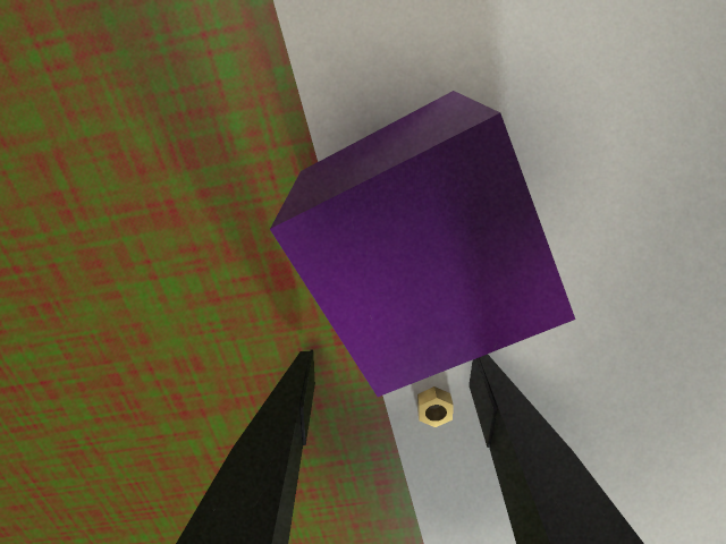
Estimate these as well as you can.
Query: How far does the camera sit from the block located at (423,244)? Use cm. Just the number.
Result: 9.6
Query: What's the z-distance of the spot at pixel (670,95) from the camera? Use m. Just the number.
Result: 0.130
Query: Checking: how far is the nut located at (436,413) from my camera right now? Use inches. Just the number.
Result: 7.0
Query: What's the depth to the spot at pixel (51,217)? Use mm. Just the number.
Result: 147
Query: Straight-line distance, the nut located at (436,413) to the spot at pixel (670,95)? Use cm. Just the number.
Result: 13.1
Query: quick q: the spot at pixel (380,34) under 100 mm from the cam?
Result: nope
